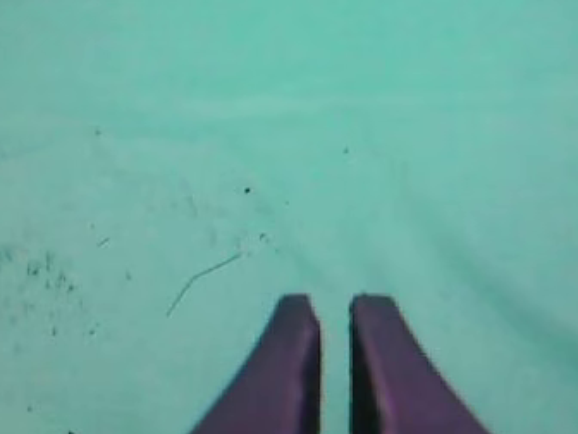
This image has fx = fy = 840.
What's the z-distance of the surface at 393,135 from the camera? Measure in m. 0.370 meters.
Order the surface at 535,293 and the surface at 71,83 by distance to the camera: which is closest? The surface at 535,293.
Q: distance between the surface at 535,293 and the surface at 313,236? Measure in m. 0.087 meters.
